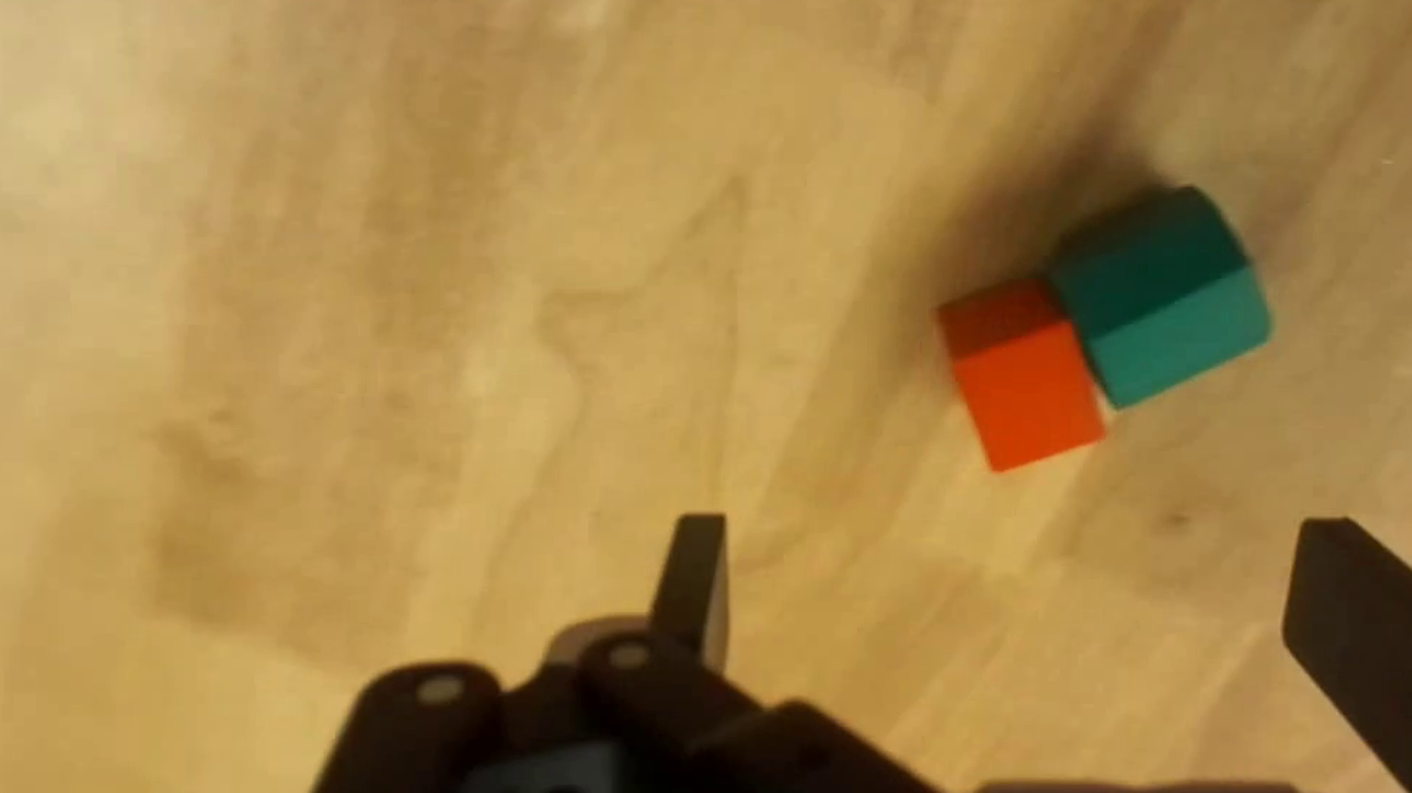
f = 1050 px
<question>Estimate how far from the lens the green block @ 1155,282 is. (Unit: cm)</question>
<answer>22.7 centimetres</answer>
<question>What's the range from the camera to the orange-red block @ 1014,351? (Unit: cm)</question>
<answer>23.2 centimetres</answer>
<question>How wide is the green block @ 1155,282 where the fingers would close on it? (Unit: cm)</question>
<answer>3.8 centimetres</answer>
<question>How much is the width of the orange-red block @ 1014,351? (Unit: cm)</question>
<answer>2.7 centimetres</answer>
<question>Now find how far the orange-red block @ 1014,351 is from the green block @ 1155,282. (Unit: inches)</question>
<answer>1.3 inches</answer>
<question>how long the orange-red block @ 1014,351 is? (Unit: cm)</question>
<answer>4.3 centimetres</answer>
